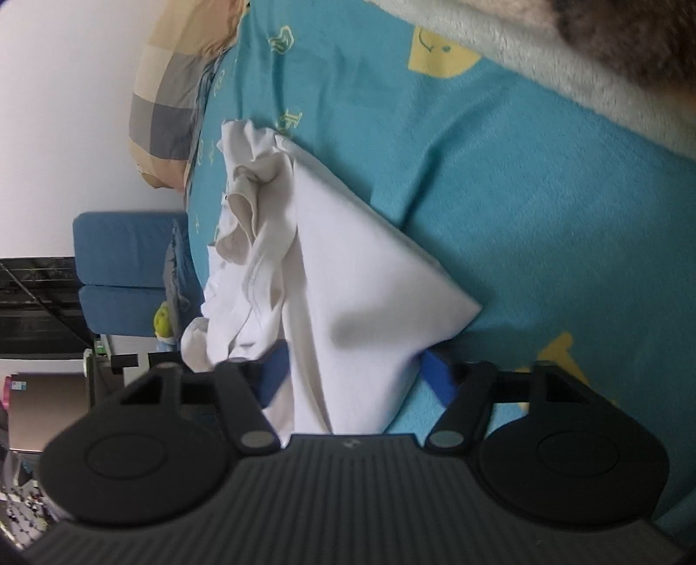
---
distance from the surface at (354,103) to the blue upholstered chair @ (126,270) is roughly 143.3 cm
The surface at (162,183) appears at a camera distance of 97.0 cm.
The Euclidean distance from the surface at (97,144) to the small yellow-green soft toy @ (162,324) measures 77.9 cm.
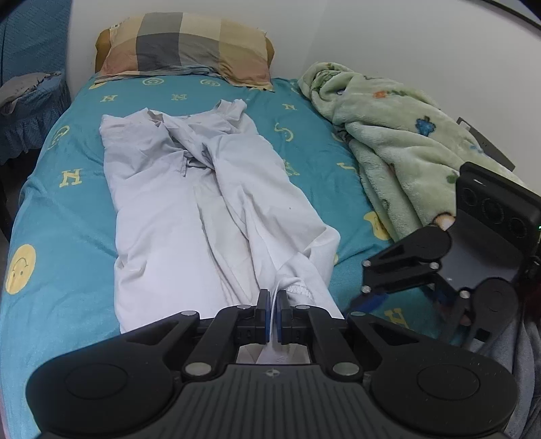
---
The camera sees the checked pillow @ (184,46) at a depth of 70.6 cm.
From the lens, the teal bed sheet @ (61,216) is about 25.5 cm away.
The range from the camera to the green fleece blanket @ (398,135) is 46.8 cm.
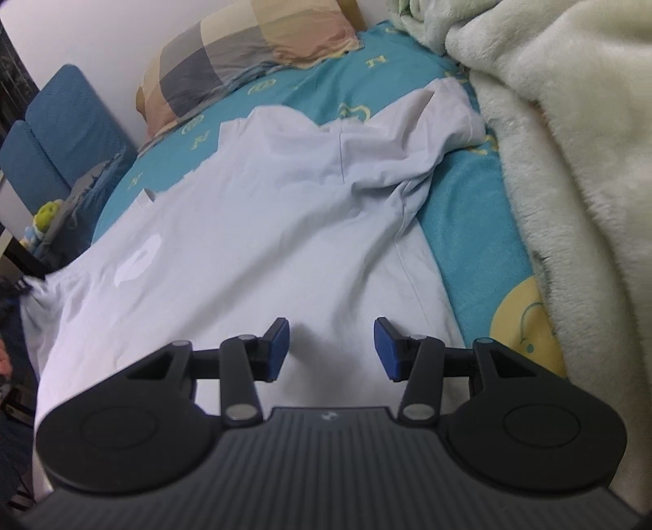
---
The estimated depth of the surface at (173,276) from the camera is 23.5 cm.
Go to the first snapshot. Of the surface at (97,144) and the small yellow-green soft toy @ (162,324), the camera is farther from the small yellow-green soft toy @ (162,324).
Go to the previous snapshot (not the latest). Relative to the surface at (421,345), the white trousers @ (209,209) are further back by 24.4 cm.
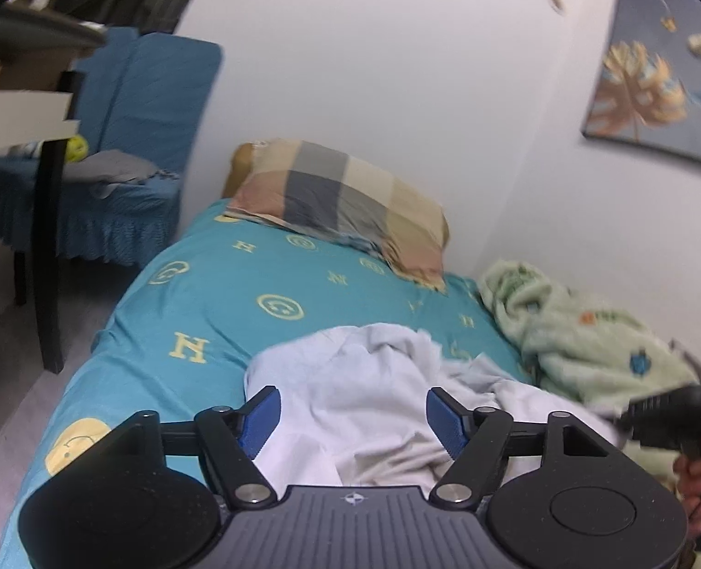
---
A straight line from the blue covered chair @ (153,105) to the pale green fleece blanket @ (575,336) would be 143.5 cm long.
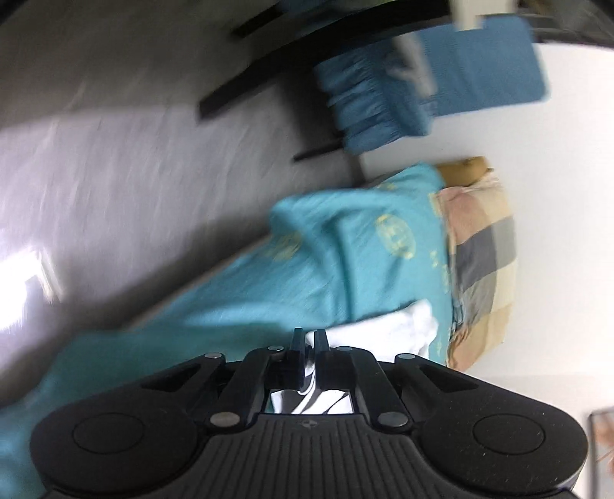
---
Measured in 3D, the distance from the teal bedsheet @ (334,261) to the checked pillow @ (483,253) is 71.8 cm.
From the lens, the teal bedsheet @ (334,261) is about 26.7 cm away.
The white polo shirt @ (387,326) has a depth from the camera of 26.5 cm.
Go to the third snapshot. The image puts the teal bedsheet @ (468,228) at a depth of 19.3 cm.
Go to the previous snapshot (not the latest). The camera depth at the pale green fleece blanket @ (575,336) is 56.1 cm.
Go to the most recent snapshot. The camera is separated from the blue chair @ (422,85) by 58.5 cm.
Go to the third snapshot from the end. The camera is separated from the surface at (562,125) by 8.5 cm.
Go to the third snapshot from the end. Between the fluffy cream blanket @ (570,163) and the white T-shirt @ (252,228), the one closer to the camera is the fluffy cream blanket.
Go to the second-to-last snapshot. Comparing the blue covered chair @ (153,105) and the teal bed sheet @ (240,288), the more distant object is the blue covered chair.
